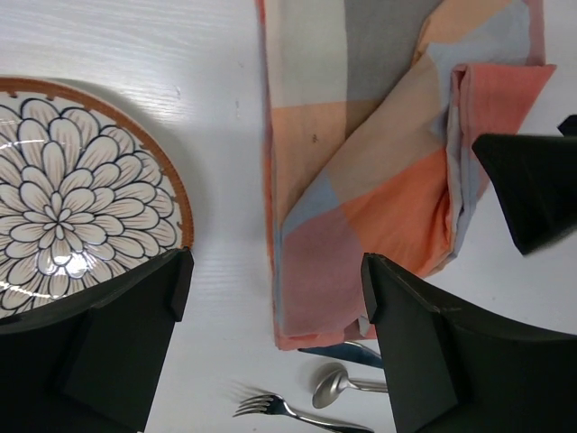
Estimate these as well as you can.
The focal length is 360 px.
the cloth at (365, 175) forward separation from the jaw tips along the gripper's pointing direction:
12.8 cm
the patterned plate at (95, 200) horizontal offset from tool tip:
left 14.3 cm
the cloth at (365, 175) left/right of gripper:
right
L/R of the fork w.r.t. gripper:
left
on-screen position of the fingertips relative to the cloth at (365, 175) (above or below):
below
